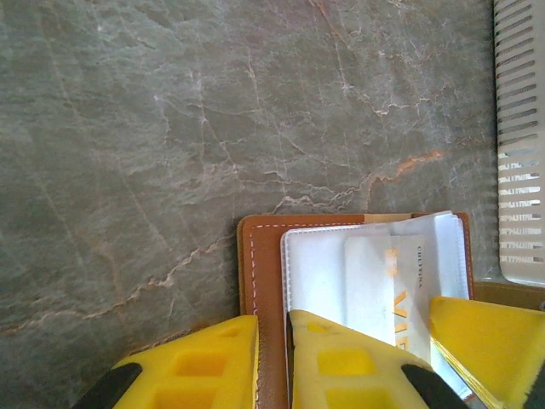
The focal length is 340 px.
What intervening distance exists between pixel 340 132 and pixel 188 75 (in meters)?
0.068

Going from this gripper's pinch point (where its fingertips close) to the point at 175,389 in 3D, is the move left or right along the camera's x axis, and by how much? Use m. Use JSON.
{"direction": "left", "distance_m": 0.018}

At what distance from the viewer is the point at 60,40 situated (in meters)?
0.078

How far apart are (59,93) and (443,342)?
154 millimetres

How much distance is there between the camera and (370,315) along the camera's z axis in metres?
0.126

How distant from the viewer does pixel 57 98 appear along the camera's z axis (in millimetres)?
76

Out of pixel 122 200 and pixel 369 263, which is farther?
pixel 369 263

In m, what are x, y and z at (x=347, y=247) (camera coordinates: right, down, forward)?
(0.029, 0.015, 0.122)

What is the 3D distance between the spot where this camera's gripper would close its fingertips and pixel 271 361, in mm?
13

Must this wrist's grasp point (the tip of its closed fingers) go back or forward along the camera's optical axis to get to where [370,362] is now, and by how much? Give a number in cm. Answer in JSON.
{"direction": "back", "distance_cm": 2.8}

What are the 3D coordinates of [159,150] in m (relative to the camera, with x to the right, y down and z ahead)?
(-0.029, -0.015, 0.091)

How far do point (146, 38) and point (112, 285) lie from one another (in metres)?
0.066

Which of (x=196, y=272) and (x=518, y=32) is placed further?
(x=518, y=32)

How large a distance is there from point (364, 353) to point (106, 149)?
0.076 metres

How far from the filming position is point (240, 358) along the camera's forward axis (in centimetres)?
6.7

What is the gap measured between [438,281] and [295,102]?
4.33 inches

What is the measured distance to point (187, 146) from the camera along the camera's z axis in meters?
0.096

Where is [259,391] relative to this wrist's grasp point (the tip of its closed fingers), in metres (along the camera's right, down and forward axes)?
(-0.004, 0.019, 0.003)

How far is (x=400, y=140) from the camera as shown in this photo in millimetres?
170

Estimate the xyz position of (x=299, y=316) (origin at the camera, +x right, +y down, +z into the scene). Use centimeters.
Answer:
(0.8, 2.8, 8.5)

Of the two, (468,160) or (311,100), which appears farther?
(468,160)

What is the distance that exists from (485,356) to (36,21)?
0.547 feet

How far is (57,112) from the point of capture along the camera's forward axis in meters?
0.076

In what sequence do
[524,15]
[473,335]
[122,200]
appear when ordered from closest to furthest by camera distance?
1. [122,200]
2. [473,335]
3. [524,15]

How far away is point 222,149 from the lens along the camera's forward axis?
0.103 meters

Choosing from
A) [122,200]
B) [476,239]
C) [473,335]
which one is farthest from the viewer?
[476,239]

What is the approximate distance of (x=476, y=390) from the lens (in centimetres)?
12.3
